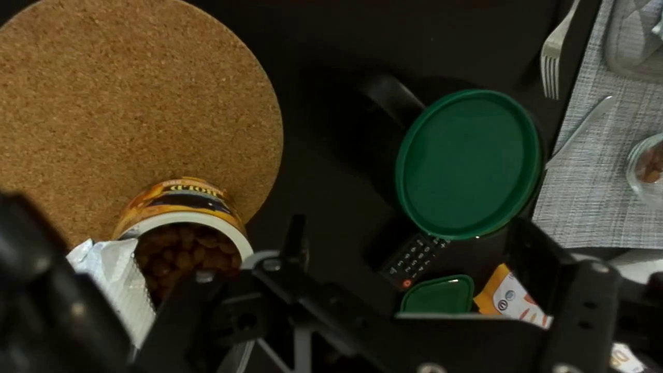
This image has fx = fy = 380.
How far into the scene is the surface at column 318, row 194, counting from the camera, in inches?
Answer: Its depth is about 12.6 inches.
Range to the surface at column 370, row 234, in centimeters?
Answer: It's 35.4 centimeters away.
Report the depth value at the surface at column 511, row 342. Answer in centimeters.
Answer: Depth: 8.7 centimeters.
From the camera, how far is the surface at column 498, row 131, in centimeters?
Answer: Around 21.6 centimeters.
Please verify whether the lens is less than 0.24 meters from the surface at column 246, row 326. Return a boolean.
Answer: true
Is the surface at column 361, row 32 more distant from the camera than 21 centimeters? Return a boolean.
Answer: true
